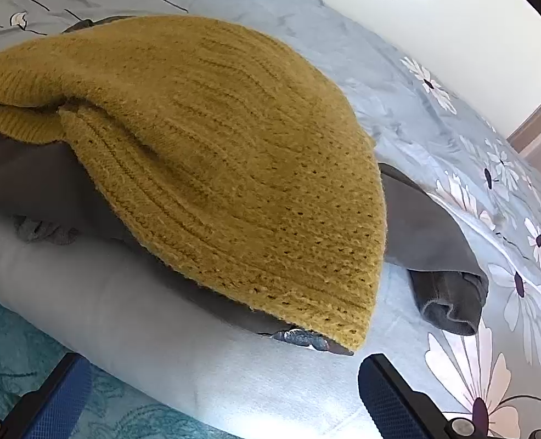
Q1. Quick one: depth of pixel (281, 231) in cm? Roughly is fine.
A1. 23

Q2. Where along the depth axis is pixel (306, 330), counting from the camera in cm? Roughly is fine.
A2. 22

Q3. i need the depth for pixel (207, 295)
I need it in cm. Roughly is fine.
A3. 22

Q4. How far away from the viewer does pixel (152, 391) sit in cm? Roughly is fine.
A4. 20

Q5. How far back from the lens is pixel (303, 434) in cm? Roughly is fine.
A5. 21

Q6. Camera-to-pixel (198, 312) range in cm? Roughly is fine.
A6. 22

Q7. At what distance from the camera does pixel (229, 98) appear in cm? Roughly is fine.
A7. 24

